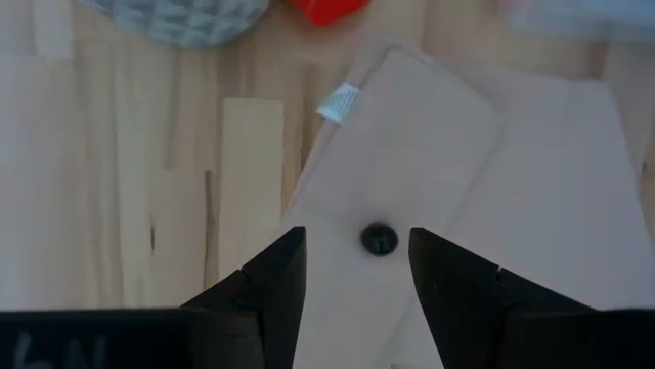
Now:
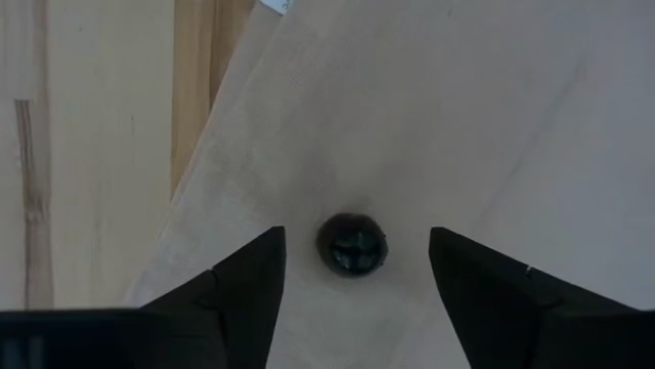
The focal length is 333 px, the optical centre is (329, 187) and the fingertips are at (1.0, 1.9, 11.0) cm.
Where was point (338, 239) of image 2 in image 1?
[371, 236]
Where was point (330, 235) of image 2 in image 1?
[367, 234]
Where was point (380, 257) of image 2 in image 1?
[397, 246]
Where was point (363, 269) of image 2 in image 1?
[386, 251]
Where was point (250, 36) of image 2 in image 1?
[322, 136]
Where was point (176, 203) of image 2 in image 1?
[285, 221]
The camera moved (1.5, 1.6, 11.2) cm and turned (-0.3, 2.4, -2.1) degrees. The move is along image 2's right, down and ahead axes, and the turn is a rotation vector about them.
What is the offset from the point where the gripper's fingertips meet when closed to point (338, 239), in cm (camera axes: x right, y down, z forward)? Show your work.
Match in image 1: (371, 236)
Lens distortion: small
Corrected for the turn = (371, 236) rotated by (0.3, -2.4, 2.1) degrees = (355, 235)
Disparity in x = 355 - 338 = 17 px
Pixels from centre = 355 - 329 = 26 px
Depth = (focal length × move right - pixels from centre × move ahead) / disparity = (333 × 1.5 - 26 × 11.2) / 17 = (499.5 - 291.2) / 17 = 208.3 / 17 = 12.3 cm
Right of the camera = (x - centre x) × depth / focal length = (338 - 329) × 12.3 / 333 = 0.3 cm
Down from the camera = (y - centre y) × depth / focal length = (239 - 187) × 12.3 / 333 = 1.9 cm
Offset = (right, down, depth) - fingertips = (0.3, 1.9, 12.3) - (1.0, 1.9, 11.0) = (-0.7, 0.0, 1.3) cm
Between the fingers? maybe
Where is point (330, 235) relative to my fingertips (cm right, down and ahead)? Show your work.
Match in image 1: (367, 234)
Lens distortion: small
Corrected for the turn = (367, 234) rotated by (0.3, -2.4, 2.1) degrees = (351, 233)
Disparity in x = 351 - 330 = 21 px
Pixels from centre = 351 - 329 = 22 px
Depth = (focal length × move right - pixels from centre × move ahead) / disparity = (333 × 1.5 - 22 × 11.2) / 21 = (499.5 - 246.4) / 21 = 253.1 / 21 = 12.1 cm
Right of the camera = (x - centre x) × depth / focal length = (330 - 329) × 12.1 / 333 = 0.0 cm
Down from the camera = (y - centre y) × depth / focal length = (235 - 187) × 12.1 / 333 = 1.7 cm
Offset = (right, down, depth) - fingertips = (0.0, 1.7, 12.1) - (1.0, 1.9, 11.0) = (-1.0, -0.2, 1.1) cm
Between the fingers? maybe
